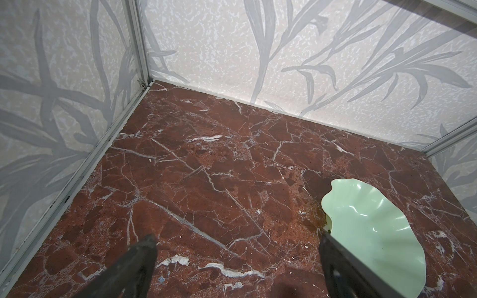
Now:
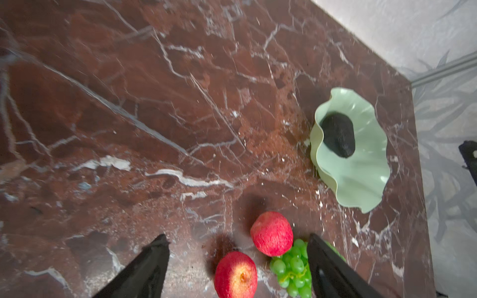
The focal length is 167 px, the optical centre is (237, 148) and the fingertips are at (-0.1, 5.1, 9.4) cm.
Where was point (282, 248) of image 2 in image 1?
out of view
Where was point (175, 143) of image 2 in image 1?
[217, 240]
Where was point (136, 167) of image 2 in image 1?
[192, 263]
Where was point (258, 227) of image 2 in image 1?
out of view
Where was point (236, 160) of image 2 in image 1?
[264, 250]
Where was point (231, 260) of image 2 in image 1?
out of view
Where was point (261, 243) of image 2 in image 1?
out of view
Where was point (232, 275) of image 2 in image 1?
out of view
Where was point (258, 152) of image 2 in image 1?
[282, 241]
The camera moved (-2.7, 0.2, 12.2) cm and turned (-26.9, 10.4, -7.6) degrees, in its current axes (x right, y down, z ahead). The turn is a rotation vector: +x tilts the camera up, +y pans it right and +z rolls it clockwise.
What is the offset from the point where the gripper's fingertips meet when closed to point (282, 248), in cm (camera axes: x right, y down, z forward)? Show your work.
In image 1: out of view, so can't triangulate
Depth by eye ≈ 22.8 cm
Right of the camera ≈ 6.1 cm
Down from the camera ≈ 12.8 cm
From the fingertips = (right, down, depth) - fingertips = (6.1, 12.8, 22.8) - (-0.1, 5.1, 9.4) = (6.2, 7.7, 13.4) cm
Between the fingers? no
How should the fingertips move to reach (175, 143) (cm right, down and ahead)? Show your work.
In image 1: (217, 240)
Lens distortion: small
Corrected for the turn = (217, 240) rotated by (26.9, -10.4, 7.6) degrees = (183, 150)
Parallax in x = 183 - 175 = 8 px, too small to triangulate
Depth by eye ≈ 23.9 cm
Right of the camera = (x - centre x) * depth / focal length = (175 - 237) * 23.9 / 167 = -8.9 cm
Down from the camera = (y - centre y) * depth / focal length = (143 - 148) * 23.9 / 167 = -0.7 cm
From the fingertips = (right, down, depth) - fingertips = (-8.9, -0.7, 23.9) - (-0.1, 5.1, 9.4) = (-8.8, -5.8, 14.5) cm
Between the fingers? no
